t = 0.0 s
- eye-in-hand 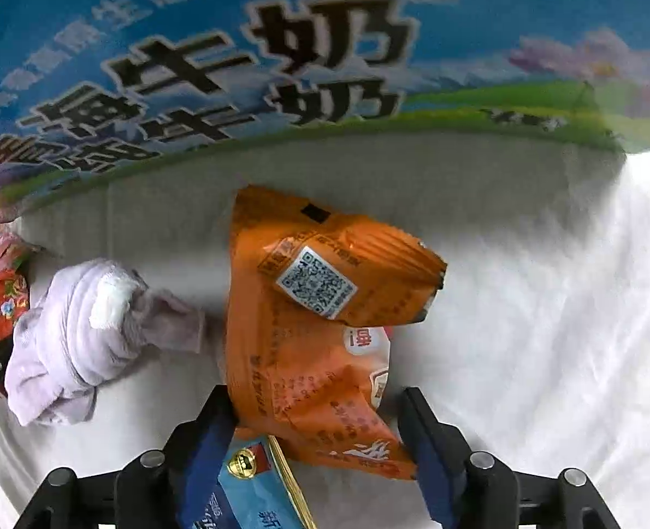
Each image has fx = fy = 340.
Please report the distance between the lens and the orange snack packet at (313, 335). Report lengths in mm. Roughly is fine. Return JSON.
{"result_mm": 93}
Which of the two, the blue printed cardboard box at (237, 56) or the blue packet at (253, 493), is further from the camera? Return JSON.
{"result": "blue packet"}
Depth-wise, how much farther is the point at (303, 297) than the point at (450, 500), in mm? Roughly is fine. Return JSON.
{"result_mm": 26}
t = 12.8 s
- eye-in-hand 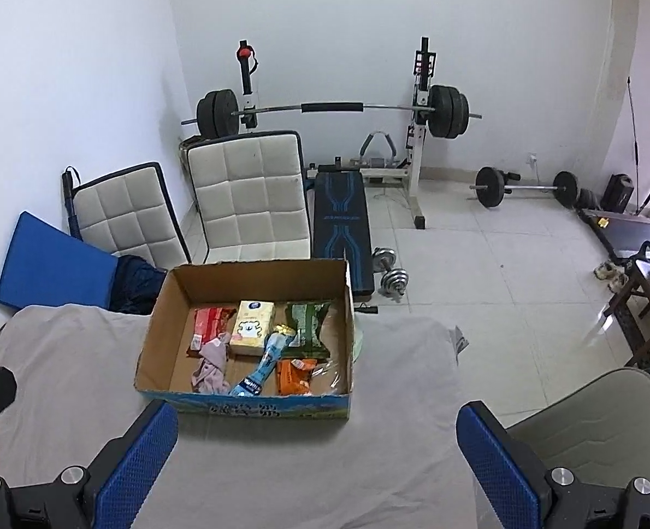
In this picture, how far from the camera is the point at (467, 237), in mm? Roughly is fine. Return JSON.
{"result_mm": 2297}
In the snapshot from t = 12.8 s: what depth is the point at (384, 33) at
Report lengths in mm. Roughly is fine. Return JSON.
{"result_mm": 1993}
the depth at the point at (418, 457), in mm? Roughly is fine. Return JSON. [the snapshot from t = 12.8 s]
{"result_mm": 492}
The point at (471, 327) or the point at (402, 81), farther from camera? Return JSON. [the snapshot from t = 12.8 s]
{"result": "point at (402, 81)"}
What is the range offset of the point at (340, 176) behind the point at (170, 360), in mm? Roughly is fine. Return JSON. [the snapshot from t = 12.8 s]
{"result_mm": 1845}
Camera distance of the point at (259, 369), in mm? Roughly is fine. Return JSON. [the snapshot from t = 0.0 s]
{"result_mm": 92}
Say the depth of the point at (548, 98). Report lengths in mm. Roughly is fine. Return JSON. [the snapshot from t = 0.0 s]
{"result_mm": 78}
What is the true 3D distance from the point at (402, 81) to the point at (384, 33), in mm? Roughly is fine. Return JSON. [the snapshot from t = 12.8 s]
{"result_mm": 413}
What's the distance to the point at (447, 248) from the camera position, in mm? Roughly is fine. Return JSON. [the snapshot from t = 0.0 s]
{"result_mm": 123}
